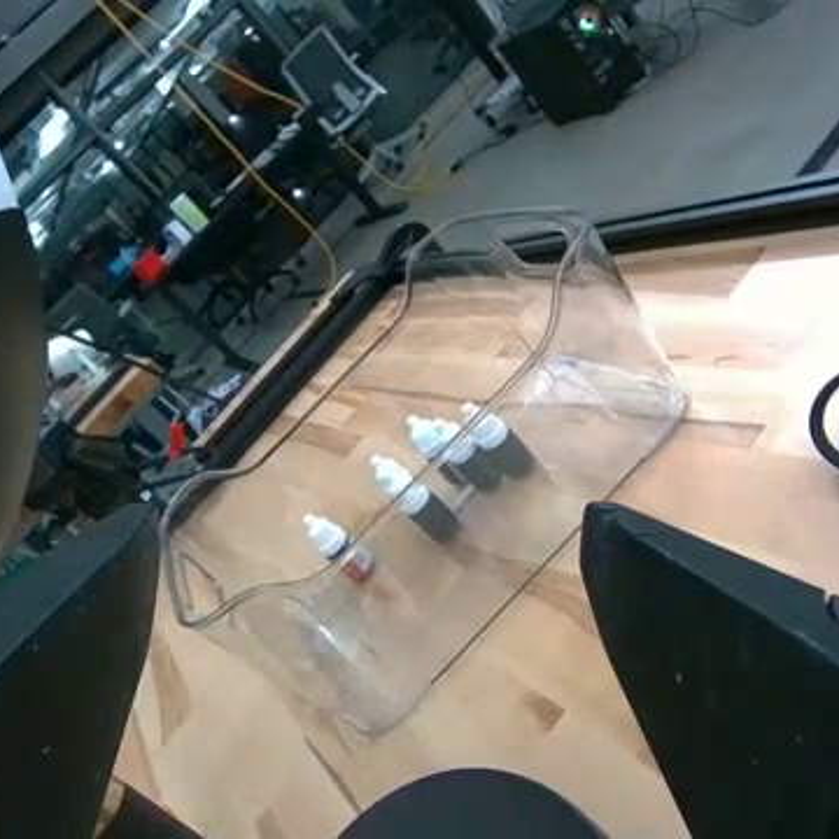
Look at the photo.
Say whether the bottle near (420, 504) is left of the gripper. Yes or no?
no

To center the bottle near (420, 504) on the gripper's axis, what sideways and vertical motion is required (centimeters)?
4.6 centimeters right / 13.7 centimeters down

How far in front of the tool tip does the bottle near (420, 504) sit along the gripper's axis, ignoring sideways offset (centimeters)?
~27.9 centimeters

